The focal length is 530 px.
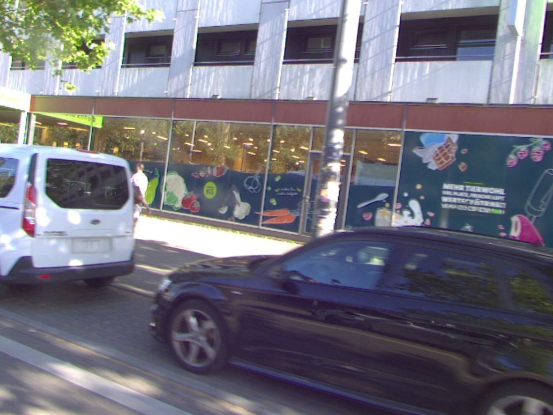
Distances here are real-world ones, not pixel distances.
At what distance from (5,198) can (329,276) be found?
12.4ft

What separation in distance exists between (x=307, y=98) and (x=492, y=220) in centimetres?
752

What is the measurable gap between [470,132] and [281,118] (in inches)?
211

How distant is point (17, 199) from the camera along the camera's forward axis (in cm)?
585

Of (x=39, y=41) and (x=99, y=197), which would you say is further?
(x=39, y=41)

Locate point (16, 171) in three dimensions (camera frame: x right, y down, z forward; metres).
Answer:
(-2.87, -0.38, 5.85)

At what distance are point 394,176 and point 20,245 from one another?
10.1 m

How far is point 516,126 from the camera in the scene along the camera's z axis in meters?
12.2

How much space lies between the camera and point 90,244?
6.36 meters

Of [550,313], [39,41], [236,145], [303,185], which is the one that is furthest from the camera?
[236,145]

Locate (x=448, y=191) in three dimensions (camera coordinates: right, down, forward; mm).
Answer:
(4190, -385, 12900)

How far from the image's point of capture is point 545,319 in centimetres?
340

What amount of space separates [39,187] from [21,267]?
2.84ft

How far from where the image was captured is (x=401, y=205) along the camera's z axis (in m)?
13.5

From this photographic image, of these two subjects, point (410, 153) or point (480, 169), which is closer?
point (480, 169)

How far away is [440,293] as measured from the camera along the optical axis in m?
3.75

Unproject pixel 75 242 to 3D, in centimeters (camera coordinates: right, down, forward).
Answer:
(-235, 40, 620)

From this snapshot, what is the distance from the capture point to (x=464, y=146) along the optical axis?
41.8 feet

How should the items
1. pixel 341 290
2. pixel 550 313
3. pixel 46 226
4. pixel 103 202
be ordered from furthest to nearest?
pixel 103 202 > pixel 46 226 > pixel 341 290 > pixel 550 313

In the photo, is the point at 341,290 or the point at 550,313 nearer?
the point at 550,313

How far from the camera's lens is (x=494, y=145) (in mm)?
12408

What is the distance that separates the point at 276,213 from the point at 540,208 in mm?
6915

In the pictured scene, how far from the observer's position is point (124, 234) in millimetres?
6824
